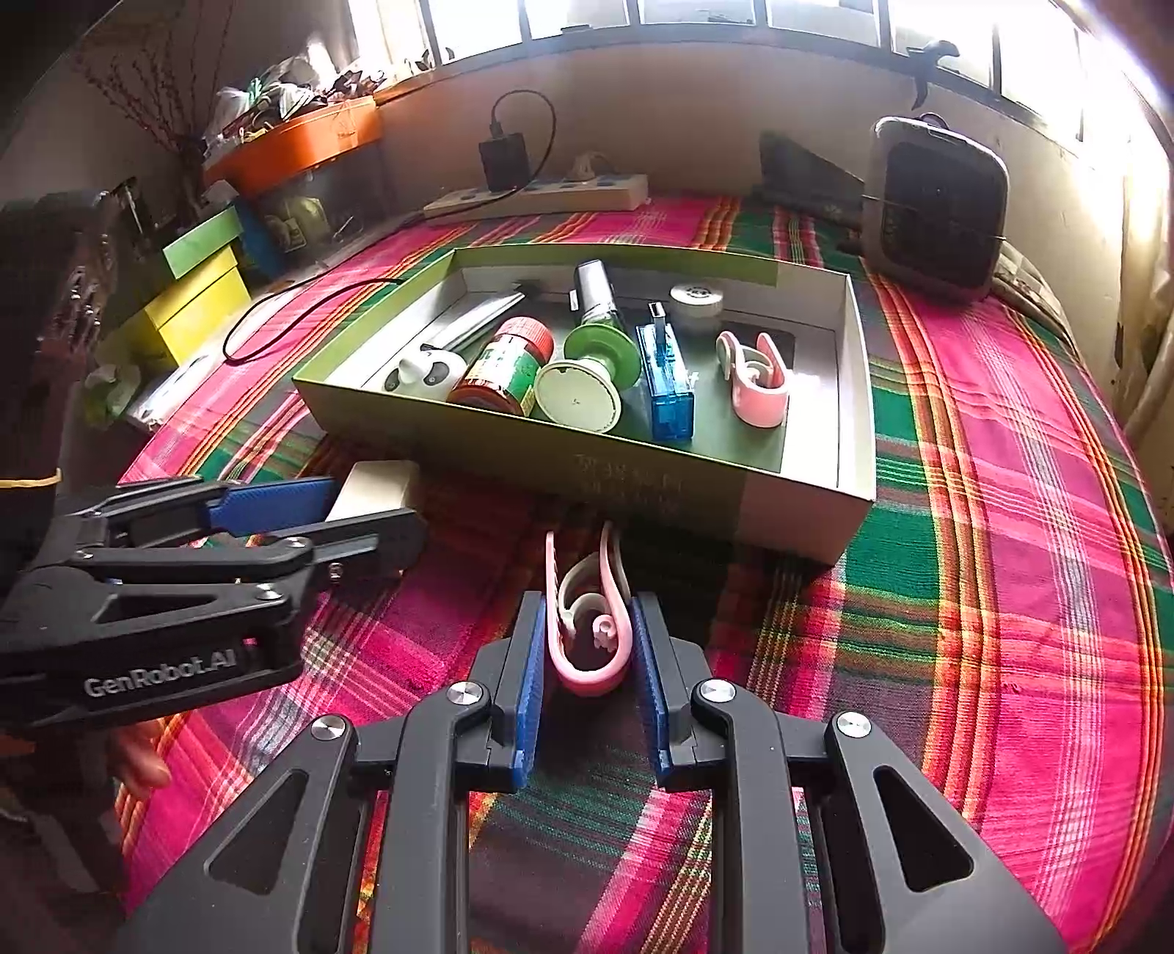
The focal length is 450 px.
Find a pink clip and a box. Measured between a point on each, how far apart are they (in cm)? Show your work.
Pink clip: pixel (613, 624), depth ≈ 11.0 cm
Box: pixel (800, 494), depth ≈ 11.1 cm
Gap across the image ≈ 6.0 cm
Depth gap = 11.1 − 11.0 = 0.1 cm
Total distance = √(gap across the image² + depth gap²) = √(6.0² + 0.1²) = 6.0 cm
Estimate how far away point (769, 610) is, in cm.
12.3
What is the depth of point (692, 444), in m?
0.167
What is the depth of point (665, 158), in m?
0.410
